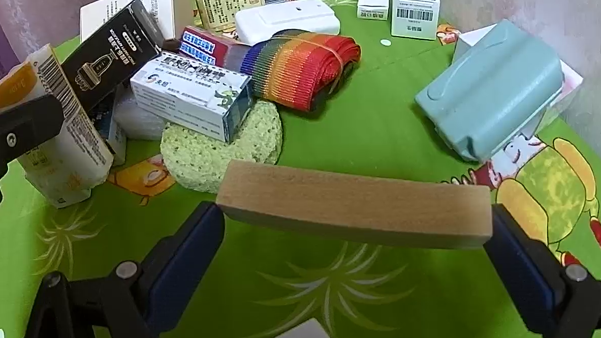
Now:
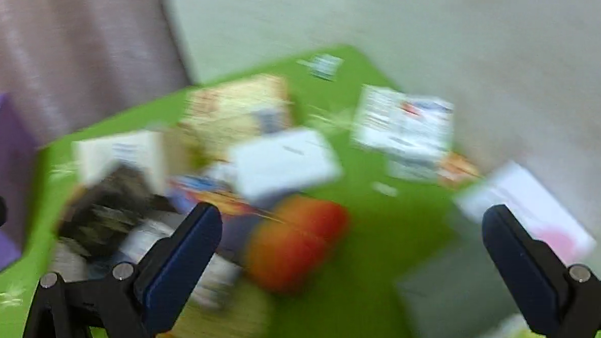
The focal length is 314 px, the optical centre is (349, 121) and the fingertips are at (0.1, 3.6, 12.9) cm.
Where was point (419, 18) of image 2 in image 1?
out of view
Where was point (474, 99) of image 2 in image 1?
out of view
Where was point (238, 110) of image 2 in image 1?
out of view
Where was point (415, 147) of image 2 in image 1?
[415, 0]
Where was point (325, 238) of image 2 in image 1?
[341, 52]
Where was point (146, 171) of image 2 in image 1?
[160, 13]
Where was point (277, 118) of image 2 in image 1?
out of view
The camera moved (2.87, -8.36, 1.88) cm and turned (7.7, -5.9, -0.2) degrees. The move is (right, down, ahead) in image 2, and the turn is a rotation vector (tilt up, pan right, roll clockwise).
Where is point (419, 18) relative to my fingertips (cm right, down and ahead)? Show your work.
Match in image 1: out of view, so can't triangulate
Estimated depth ~ 26.9 cm
Right of the camera ~ 6.4 cm
Down from the camera ~ -9.4 cm
Offset = (right, down, depth) - fingertips = (6.4, -9.4, 26.9) - (0.1, 3.6, 12.9) = (6.3, -13.0, 14.0) cm
Between the fingers? no
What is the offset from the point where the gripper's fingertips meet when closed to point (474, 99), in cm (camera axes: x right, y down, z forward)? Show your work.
Match in image 1: out of view, so can't triangulate
Estimated depth ~ 23.5 cm
Right of the camera ~ 10.0 cm
Down from the camera ~ -1.8 cm
Offset = (right, down, depth) - fingertips = (10.0, -1.8, 23.5) - (0.1, 3.6, 12.9) = (9.9, -5.4, 10.6) cm
Between the fingers? no
